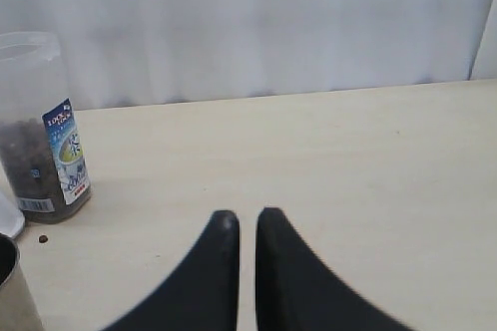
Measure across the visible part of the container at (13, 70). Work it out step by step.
Actual size ≈ 18.0 cm
Opposite edges: (0, 35), (75, 211)
Size in the image = √((75 - 0)² + (211 - 35)²) = 191 px
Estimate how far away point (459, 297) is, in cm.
36.6
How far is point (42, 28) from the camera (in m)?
0.67
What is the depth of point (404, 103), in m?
0.66
